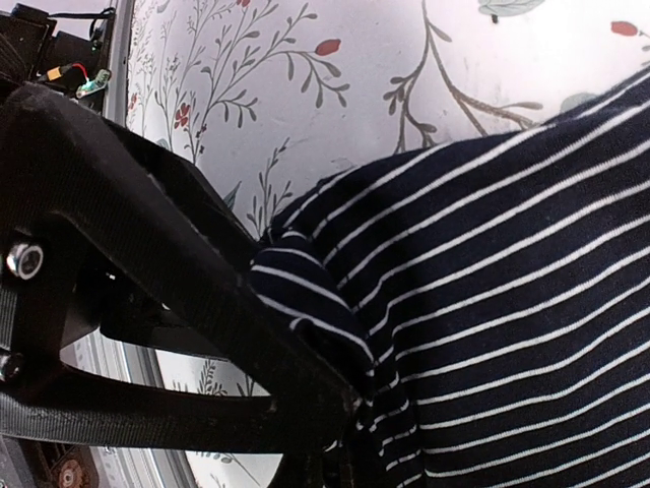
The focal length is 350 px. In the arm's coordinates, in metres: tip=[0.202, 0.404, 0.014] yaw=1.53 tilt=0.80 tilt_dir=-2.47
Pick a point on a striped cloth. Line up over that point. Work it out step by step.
Striped cloth: at (468, 277)
Where the gripper would land: (338, 414)
Error right in the image: about 0.039 m
Error up in the image: about 0.041 m
Image right, in the arm's axes = (cos(yaw), sin(yaw)) = (cos(1.53), sin(1.53)) = (0.041, 0.999)
Image up, in the arm's axes = (-sin(yaw), cos(yaw)) = (-0.999, 0.041)
Move = error right * image right + error up * image up = 0.039 * (0.041, 0.999) + 0.041 * (-0.999, 0.041) = (-0.039, 0.041) m
Target = tip + move = (0.202, 0.404) + (-0.039, 0.041) = (0.163, 0.445) m
Distance to move = sqrt((-0.039)^2 + 0.041^2) = 0.057 m
Lined up before the move (within 0.02 m)? 0.057 >= 0.02, so no
